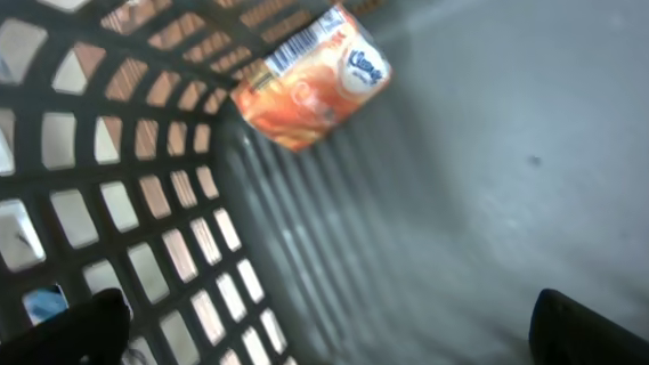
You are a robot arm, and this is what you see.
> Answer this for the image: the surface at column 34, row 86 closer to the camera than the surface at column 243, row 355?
Yes.
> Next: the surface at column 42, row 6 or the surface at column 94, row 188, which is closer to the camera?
The surface at column 42, row 6.
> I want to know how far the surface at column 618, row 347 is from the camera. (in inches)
2.6in.
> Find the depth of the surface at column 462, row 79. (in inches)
8.4in.
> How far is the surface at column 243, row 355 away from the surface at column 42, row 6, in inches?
7.1in.
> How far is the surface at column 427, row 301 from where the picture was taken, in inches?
9.3in.
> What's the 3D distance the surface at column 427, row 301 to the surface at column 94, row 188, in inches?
7.7in.
